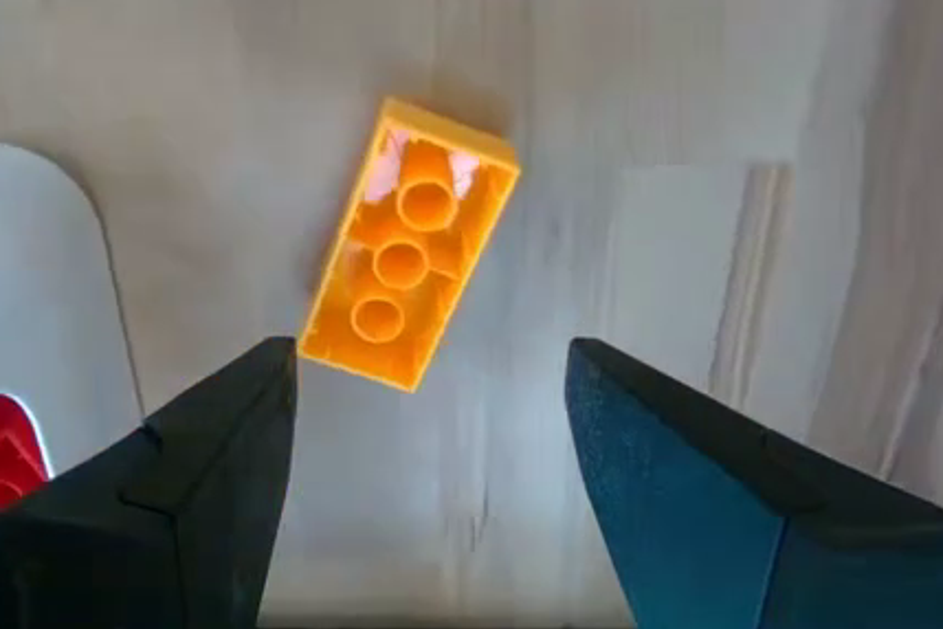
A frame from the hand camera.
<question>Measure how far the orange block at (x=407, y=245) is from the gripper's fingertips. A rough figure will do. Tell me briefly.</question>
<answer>My estimate: 60 millimetres.</answer>
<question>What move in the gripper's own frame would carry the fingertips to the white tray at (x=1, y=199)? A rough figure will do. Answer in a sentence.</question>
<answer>Go 94 millimetres left, 13 millimetres up and 54 millimetres forward.</answer>
